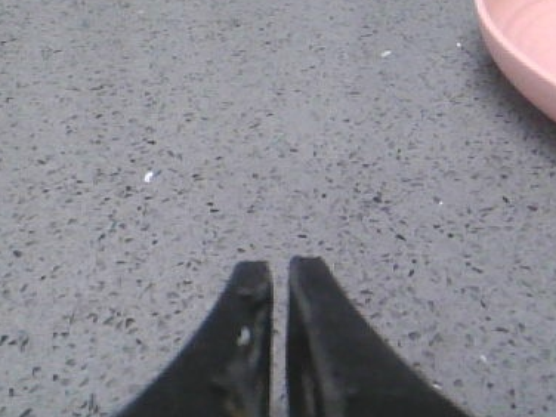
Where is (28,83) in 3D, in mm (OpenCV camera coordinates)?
(-89, -45, 259)

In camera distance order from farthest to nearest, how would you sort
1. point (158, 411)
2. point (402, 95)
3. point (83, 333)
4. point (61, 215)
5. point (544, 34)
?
1. point (544, 34)
2. point (402, 95)
3. point (61, 215)
4. point (83, 333)
5. point (158, 411)

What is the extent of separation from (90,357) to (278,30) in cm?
18.0

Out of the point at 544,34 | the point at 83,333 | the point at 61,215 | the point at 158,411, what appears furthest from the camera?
the point at 544,34

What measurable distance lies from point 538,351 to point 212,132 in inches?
4.73

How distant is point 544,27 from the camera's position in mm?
300

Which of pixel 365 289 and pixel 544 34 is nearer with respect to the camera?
pixel 365 289

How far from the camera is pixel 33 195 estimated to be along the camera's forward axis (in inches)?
8.25

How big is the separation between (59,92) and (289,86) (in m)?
0.082

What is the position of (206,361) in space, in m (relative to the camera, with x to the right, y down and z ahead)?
(-0.008, 0.017, 0.082)

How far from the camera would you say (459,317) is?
182 millimetres

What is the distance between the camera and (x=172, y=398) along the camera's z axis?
74 millimetres

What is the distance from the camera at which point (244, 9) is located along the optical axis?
1.047 ft

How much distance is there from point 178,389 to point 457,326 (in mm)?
117

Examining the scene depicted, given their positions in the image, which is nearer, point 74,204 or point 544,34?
point 74,204

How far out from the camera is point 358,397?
74mm

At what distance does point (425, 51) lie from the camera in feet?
0.964

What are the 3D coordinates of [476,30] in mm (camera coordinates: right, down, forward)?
(86, -77, 311)

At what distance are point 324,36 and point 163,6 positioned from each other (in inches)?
2.94

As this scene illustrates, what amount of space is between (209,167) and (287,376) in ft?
0.399

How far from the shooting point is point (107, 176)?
0.715ft

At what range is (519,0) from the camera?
304mm
